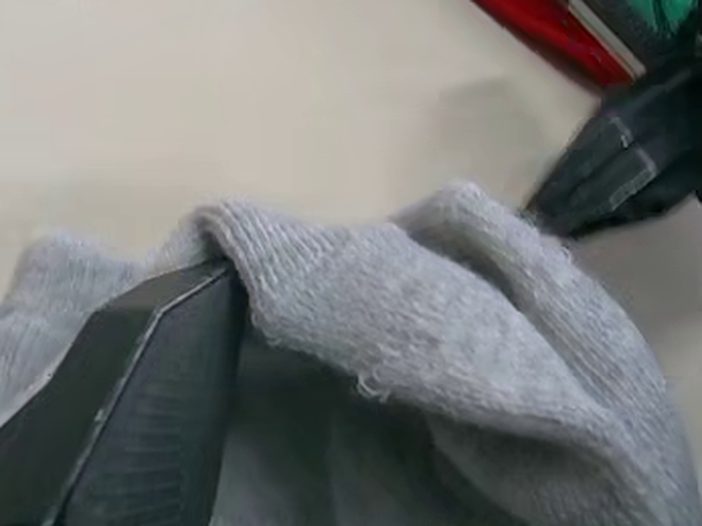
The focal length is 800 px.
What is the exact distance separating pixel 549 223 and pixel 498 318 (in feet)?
0.334

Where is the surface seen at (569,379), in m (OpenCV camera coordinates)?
(0.024, 0.013, 0.086)

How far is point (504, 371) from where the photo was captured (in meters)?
0.083

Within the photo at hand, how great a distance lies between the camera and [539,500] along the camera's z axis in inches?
3.40

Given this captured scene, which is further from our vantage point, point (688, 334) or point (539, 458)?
point (688, 334)

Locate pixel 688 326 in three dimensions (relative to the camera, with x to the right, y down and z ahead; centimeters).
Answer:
(11.0, 2.1, 25.0)

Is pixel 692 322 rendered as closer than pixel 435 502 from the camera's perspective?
No

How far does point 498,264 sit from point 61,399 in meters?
0.052

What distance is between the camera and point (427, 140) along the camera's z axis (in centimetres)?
23.1

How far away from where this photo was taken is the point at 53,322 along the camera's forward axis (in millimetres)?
110

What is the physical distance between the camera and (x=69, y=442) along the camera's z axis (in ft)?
0.211

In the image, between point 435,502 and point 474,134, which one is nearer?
point 435,502

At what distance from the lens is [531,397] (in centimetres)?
8.2

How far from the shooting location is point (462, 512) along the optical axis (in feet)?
0.323

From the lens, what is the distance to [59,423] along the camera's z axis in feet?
0.218

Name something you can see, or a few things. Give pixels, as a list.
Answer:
- socks (417,419)

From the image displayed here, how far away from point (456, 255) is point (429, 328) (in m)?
0.016
